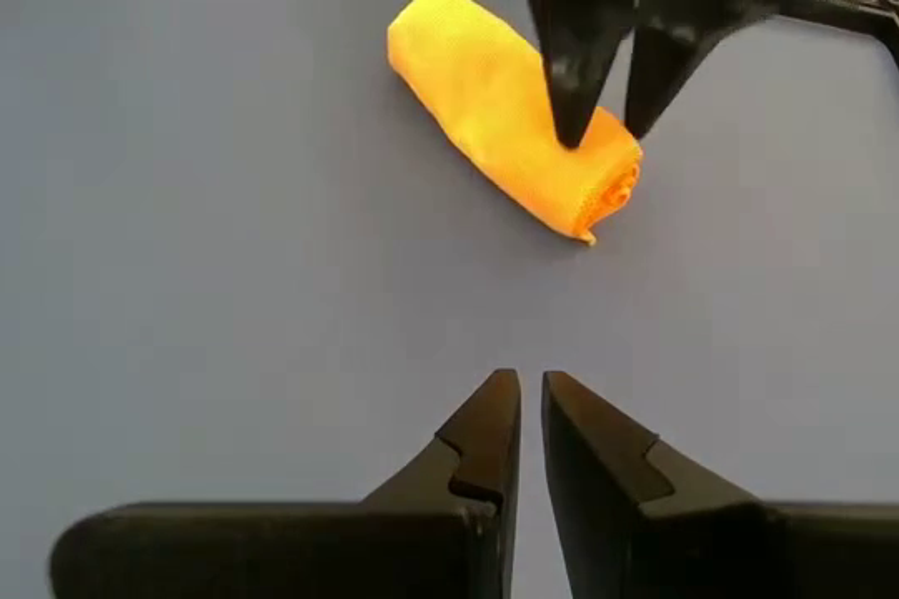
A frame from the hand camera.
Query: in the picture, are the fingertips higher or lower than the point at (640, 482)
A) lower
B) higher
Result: B)
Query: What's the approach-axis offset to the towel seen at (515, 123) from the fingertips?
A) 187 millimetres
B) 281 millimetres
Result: A)
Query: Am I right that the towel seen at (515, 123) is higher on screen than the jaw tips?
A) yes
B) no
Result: A)
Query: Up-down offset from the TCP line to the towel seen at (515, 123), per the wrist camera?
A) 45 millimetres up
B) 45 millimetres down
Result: A)
